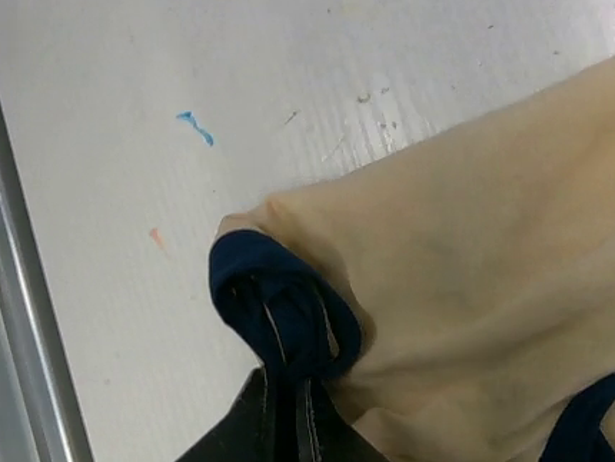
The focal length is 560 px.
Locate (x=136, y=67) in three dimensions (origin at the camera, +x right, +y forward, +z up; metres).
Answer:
(-0.055, 0.185, 0.053)

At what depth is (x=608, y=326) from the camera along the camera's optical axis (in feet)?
0.368

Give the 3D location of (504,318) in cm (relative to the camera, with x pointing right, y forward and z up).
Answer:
(4.2, 12.0, -1.9)

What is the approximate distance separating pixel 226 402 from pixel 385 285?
0.216 ft

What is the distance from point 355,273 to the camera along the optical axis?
0.445 feet

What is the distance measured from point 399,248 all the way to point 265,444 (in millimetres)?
59

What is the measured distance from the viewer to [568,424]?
0.116 meters

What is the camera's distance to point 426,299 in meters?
0.129

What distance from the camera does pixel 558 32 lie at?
12.9cm

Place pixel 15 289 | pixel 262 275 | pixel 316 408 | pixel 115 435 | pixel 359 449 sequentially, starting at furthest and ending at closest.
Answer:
pixel 15 289 → pixel 115 435 → pixel 262 275 → pixel 316 408 → pixel 359 449

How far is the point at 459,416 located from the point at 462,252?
37 mm

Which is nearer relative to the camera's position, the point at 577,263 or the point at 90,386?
the point at 577,263

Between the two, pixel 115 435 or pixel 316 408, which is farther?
pixel 115 435

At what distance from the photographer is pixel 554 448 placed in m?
0.117

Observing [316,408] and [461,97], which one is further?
[461,97]

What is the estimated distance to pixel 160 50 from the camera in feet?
0.594

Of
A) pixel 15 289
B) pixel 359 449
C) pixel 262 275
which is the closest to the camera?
pixel 359 449

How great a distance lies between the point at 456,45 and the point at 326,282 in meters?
0.065

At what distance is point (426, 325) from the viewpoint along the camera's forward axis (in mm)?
129

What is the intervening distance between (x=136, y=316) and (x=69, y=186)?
0.178 ft

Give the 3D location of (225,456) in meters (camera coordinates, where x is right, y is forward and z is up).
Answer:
(-0.013, 0.086, -0.036)

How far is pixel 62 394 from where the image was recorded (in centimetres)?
19.6

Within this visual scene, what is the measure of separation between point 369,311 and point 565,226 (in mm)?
46
